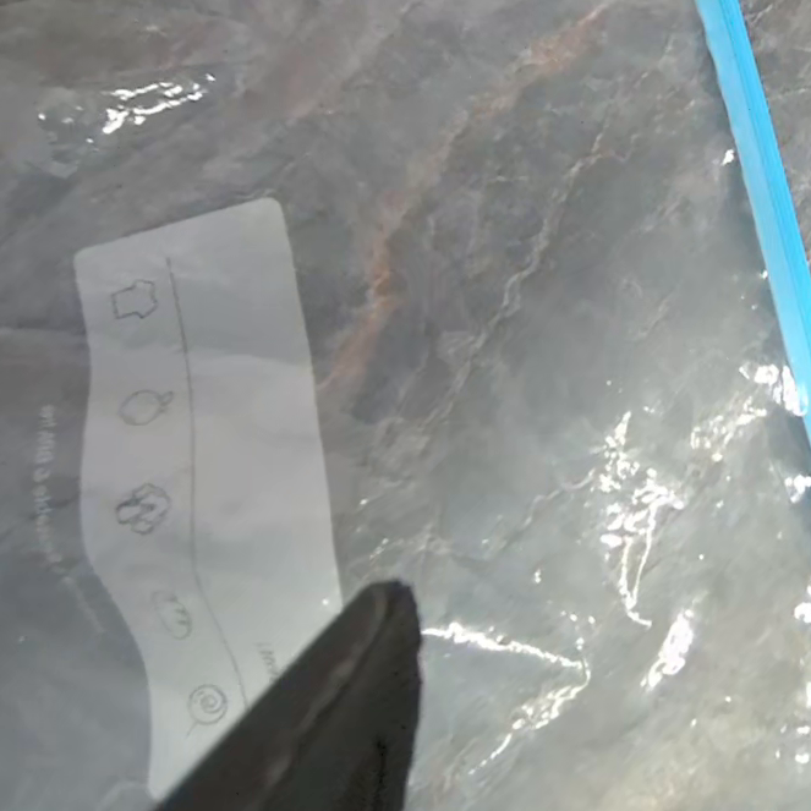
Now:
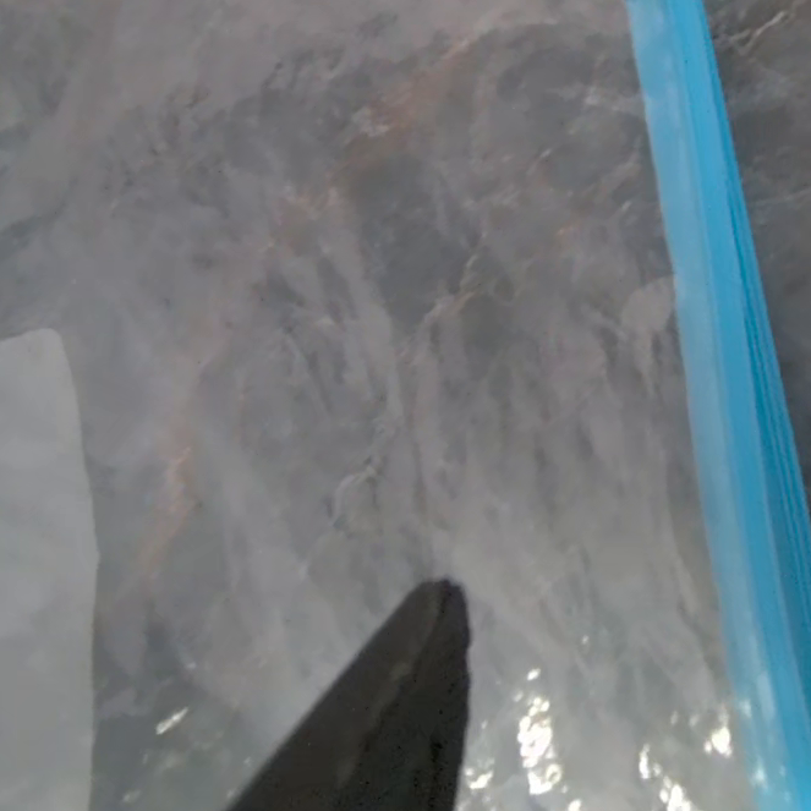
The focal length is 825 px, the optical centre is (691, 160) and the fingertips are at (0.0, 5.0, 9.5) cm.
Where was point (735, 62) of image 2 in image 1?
[750, 28]
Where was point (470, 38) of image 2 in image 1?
[595, 12]
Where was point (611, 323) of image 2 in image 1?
[688, 168]
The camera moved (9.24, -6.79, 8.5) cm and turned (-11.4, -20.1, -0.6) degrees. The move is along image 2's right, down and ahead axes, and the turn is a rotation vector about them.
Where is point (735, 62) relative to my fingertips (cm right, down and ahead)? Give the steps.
Same point in image 1: (750, 28)
Lens distortion: small
With the camera's turn undone = (750, 28) rotated by (11.4, 20.1, 0.6) degrees = (1078, -170)
Parallax in x = 1078 - 735 = 343 px
Pixels from centre = 1078 - 691 = 387 px
Depth = (focal length * move right - pixels from centre * move ahead) / parallax = (825 * 9.24 - 387 * 8.5) / 343 = (7623 - 3289.5) / 343 = 4333.5 / 343 = 12.6 cm
Right of the camera = (x - centre x) * depth / focal length = (735 - 691) * 12.6 / 825 = 0.7 cm
Down from the camera = (y - centre y) * depth / focal length = (62 - 160) * 12.6 / 825 = -1.5 cm
From the fingertips = (right, down, depth) - fingertips = (0.7, -1.5, 12.6) - (0.0, 5.0, 9.5) = (0.7, -6.5, 3.1) cm
Between the fingers? no
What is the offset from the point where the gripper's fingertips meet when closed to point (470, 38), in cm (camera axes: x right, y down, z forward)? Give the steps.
Same point in image 1: (595, 12)
Lens distortion: small
With the camera's turn undone = (595, 12) rotated by (11.4, 20.1, 0.6) degrees = (895, -173)
Parallax in x = 895 - 470 = 425 px
Pixels from centre = 895 - 691 = 204 px
Depth = (focal length * move right - pixels from centre * move ahead) / parallax = (825 * 9.24 - 204 * 8.5) / 425 = (7623 - 1734) / 425 = 5889 / 425 = 13.9 cm
Right of the camera ~ -3.7 cm
Down from the camera ~ -1.9 cm
From the fingertips = (right, down, depth) - fingertips = (-3.7, -1.9, 13.9) - (0.0, 5.0, 9.5) = (-3.7, -6.9, 4.4) cm
Between the fingers? no
